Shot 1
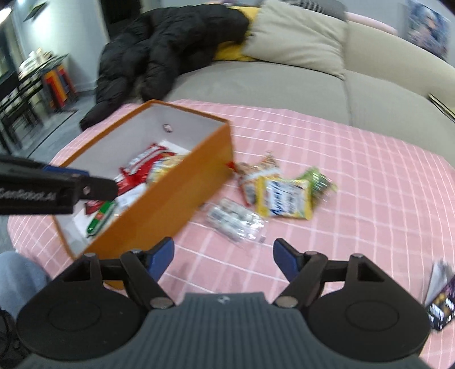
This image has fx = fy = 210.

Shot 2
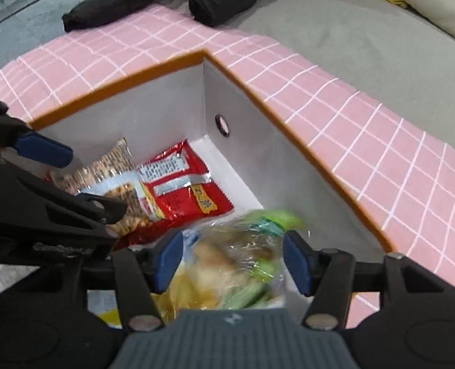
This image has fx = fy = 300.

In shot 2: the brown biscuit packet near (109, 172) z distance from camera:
8 in
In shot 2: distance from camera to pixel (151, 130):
11 in
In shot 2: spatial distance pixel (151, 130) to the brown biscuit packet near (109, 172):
3 in
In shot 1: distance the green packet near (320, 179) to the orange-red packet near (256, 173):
4 in
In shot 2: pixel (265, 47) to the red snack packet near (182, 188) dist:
11 in
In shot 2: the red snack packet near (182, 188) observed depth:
10 in
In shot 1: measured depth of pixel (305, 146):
17 in
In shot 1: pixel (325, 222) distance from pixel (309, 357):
13 in
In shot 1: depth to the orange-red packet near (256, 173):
13 in
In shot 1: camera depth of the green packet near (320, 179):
13 in
